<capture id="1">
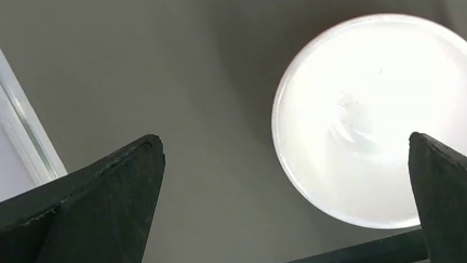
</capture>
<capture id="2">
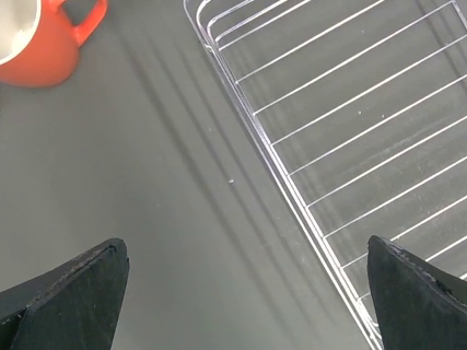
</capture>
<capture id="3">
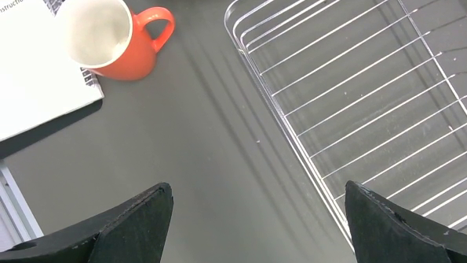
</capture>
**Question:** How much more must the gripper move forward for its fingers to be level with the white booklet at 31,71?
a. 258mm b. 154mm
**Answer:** a.

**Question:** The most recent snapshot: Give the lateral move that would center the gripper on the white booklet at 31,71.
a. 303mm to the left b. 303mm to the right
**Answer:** a.

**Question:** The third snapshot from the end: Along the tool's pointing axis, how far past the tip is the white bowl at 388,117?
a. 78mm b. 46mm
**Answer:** a.

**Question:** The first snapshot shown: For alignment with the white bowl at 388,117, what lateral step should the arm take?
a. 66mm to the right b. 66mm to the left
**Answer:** a.

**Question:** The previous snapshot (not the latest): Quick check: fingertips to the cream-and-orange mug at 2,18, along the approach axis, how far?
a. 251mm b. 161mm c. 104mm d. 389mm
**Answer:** a.

